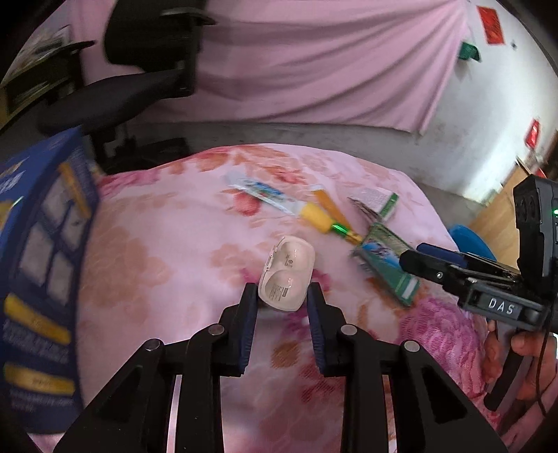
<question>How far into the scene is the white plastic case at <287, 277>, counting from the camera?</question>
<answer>approximately 12.5 cm</answer>
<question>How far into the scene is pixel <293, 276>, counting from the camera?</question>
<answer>approximately 12.6 cm</answer>
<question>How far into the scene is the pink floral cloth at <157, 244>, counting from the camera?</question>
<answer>approximately 12.1 cm</answer>
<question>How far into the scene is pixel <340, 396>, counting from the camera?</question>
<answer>approximately 8.4 cm</answer>
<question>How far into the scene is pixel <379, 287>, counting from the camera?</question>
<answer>approximately 14.3 cm</answer>
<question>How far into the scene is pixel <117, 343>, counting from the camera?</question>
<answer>approximately 7.9 cm</answer>
